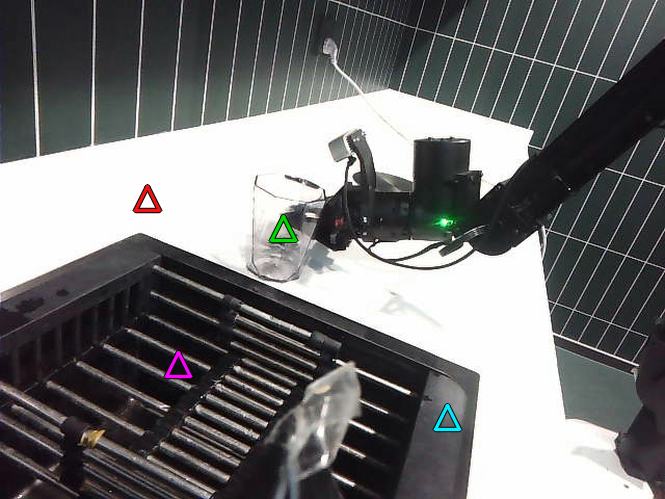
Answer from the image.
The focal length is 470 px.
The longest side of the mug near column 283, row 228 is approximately twelve centimetres.
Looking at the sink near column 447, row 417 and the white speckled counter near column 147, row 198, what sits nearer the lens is the sink.
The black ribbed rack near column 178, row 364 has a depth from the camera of forty-seven centimetres.
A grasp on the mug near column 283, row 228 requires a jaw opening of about six centimetres.
